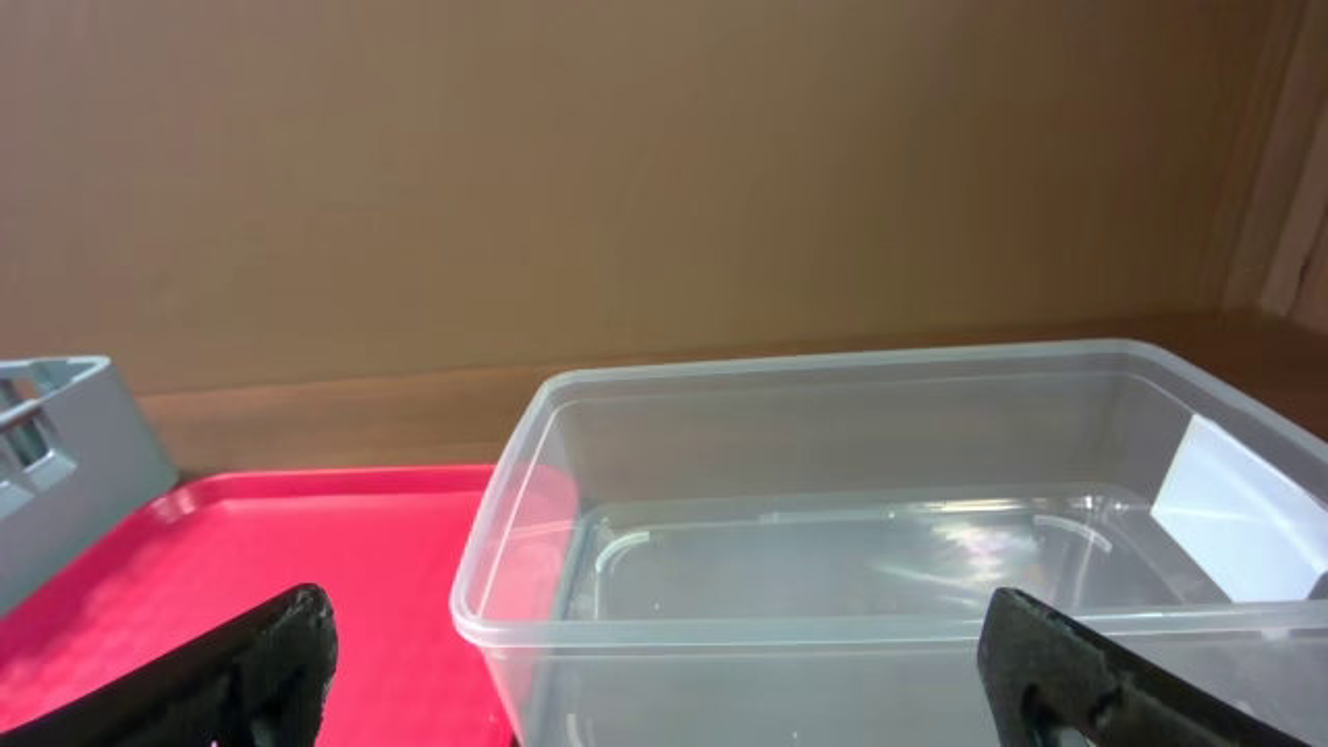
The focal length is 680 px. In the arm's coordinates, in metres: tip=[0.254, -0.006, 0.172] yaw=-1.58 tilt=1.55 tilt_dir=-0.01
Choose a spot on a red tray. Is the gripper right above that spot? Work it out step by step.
Red tray: at (357, 530)
Where the gripper would land: below the image
Offset right in the image ≈ -0.204 m
Offset up in the image ≈ 0.264 m
Image right, in the arm's axes = (cos(yaw), sin(yaw)) = (cos(-1.58), sin(-1.58)) = (-0.009, -1.000)
Image up, in the arm's axes = (-sin(yaw), cos(yaw)) = (1.000, -0.009)
Move = offset right × image right + offset up × image up = -0.204 × (-0.009, -1.000) + 0.264 × (1.000, -0.009) = (0.266, 0.202) m
New position = tip + move = (0.254, -0.006) + (0.266, 0.202) = (0.520, 0.196) m
Distance to move = √(0.266² + 0.202²) = 0.334 m
Lined up (within 0.02 m)? 0.334 ≥ 0.02, so no
